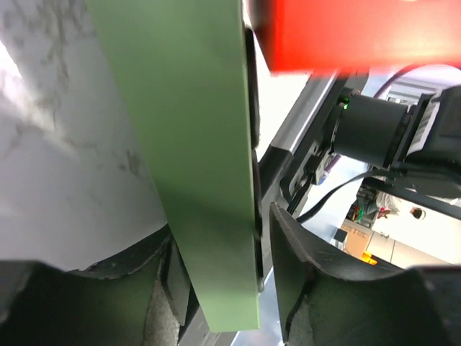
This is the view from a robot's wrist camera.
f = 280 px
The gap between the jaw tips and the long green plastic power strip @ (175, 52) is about 10.1 cm.
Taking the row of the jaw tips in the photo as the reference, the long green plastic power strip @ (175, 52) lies above it.
